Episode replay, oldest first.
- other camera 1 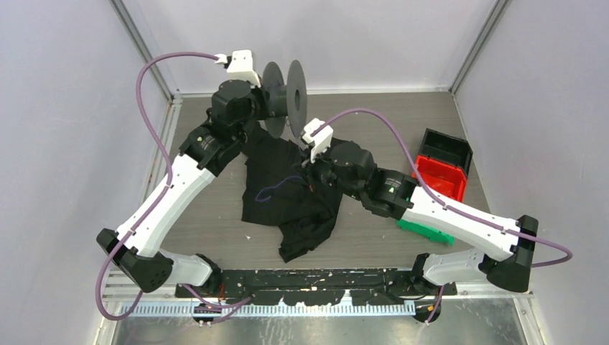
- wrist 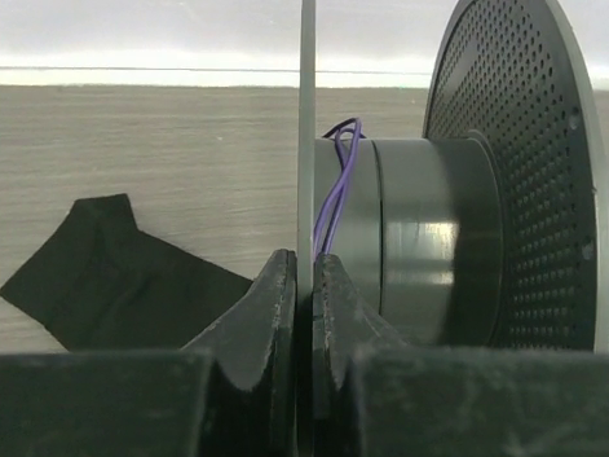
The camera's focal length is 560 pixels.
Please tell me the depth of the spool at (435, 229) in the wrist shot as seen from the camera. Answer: 0.173 m
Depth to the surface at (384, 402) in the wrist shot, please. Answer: 0.033 m
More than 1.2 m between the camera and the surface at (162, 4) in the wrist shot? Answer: No
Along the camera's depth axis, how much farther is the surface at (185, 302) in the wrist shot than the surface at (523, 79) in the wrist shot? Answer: 0.361 m
